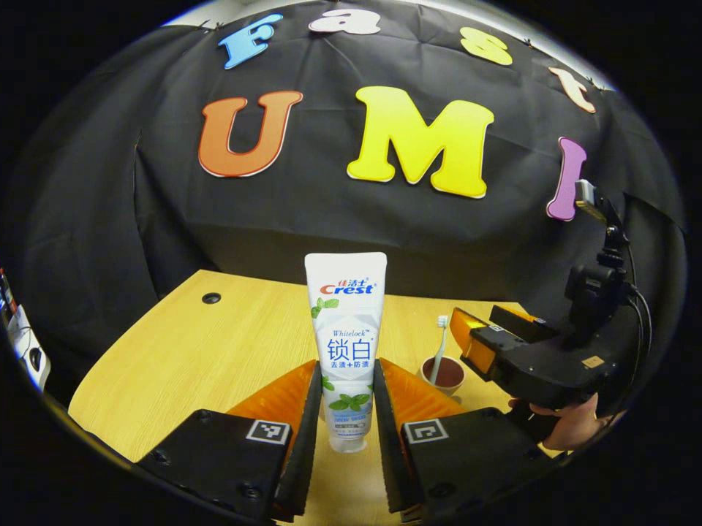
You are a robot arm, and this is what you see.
> For this image, is the camera closer to the toothpaste @ (x=345, y=328) or not, when compared with point (x=408, y=365)? Write 1 for yes and 0 for no.
1
> Tell me how far into the scene point (x=212, y=247) sits, measured from the camera. Give it in centimeters.
61.4
> Give me the range from the camera to point (x=408, y=201). Give it in centimeters.
54.0
> How far do you reckon the toothpaste @ (x=345, y=328) is from point (x=520, y=194)? Give it in centimeters.
62.3
> Distance between point (x=212, y=247) and point (x=239, y=154) please
Give it in centimeters.
31.6
> What is the distance between the camera and point (x=335, y=210)? Give it in centimeters.
56.3
